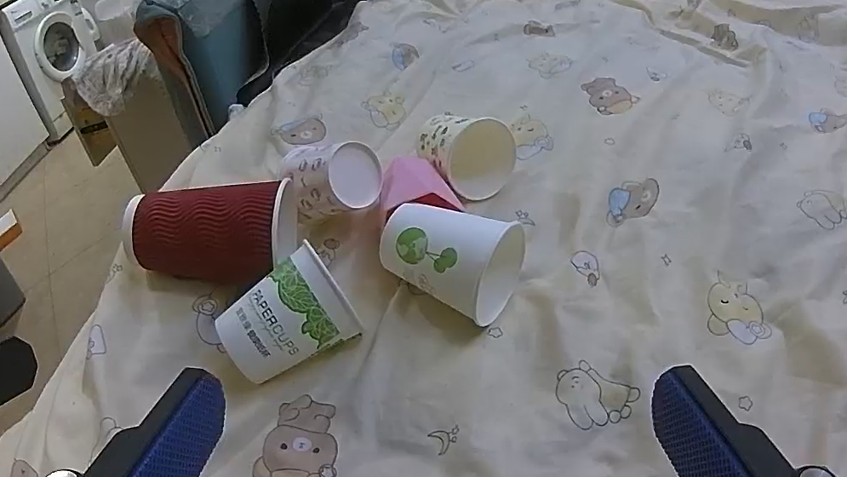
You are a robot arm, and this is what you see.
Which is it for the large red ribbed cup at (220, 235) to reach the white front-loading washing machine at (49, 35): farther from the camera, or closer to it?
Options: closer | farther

farther

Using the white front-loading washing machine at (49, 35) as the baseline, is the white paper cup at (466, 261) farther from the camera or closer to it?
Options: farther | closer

closer

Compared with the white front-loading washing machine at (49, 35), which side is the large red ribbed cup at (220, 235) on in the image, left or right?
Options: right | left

right

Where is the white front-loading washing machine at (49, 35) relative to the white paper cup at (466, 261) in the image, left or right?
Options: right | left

left

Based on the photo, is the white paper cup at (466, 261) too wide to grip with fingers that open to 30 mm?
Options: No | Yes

Yes

